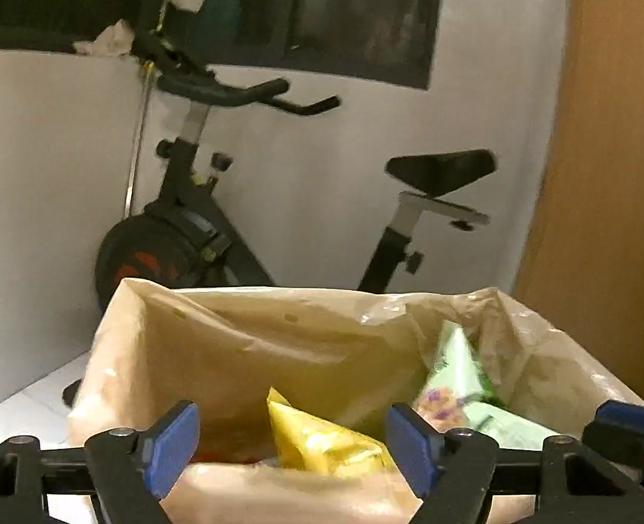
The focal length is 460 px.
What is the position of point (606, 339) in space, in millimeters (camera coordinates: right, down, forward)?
(441, 109, 601)

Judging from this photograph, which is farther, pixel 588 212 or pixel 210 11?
pixel 210 11

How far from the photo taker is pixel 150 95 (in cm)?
141.4

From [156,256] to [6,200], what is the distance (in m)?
0.448

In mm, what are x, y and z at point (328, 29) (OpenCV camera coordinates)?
(26, -729, 1301)

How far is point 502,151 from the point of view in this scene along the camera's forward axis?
1.128 meters

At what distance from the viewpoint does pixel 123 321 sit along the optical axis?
21.9cm

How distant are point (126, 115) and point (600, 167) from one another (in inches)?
52.48

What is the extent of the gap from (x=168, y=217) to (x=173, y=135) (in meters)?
0.407

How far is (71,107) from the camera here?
3.685 feet

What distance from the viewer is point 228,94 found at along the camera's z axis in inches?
33.24

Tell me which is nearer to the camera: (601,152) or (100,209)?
(601,152)

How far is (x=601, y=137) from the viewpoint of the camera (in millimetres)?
543

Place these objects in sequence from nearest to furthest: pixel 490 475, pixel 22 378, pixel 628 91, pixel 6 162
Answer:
pixel 490 475
pixel 628 91
pixel 6 162
pixel 22 378

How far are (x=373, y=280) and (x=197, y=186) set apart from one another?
50.2 centimetres

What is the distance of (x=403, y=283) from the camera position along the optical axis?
1.220 meters

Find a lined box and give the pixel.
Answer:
(239, 334)

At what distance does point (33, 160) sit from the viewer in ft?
3.408
